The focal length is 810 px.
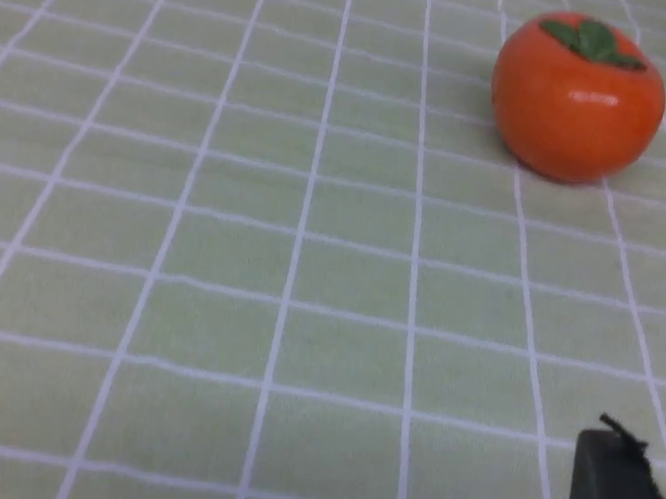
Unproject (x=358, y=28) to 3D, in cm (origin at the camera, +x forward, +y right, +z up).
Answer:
(46.1, 1.5, 12.4)

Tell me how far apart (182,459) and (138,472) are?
0.01 m

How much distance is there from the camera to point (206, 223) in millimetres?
316

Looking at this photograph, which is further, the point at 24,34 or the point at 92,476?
the point at 24,34

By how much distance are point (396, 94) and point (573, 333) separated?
0.17 metres

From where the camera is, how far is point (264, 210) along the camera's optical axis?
328mm

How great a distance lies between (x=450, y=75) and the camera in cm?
44.2

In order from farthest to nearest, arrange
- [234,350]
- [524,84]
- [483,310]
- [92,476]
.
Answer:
[524,84]
[483,310]
[234,350]
[92,476]

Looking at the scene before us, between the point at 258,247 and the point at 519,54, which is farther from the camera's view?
the point at 519,54

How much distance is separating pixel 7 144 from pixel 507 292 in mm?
204

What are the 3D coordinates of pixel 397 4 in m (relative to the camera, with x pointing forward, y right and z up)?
(0.492, 0.039, 0.148)

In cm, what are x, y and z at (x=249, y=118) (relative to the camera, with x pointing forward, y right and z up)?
(37.4, -3.8, 5.9)

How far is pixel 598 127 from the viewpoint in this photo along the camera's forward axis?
1.162ft

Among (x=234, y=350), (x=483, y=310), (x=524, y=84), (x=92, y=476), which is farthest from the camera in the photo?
(x=524, y=84)

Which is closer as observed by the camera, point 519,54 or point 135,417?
point 135,417

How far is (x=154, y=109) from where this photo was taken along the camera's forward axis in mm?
364

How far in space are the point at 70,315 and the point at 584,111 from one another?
0.23 meters

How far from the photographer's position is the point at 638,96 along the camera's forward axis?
35.5 centimetres

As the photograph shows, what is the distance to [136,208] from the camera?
1.032 ft

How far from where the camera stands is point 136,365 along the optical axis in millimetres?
260

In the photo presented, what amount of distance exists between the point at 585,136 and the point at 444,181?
0.216ft

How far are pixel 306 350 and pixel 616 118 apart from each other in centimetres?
17.9

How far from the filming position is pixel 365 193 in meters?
0.35
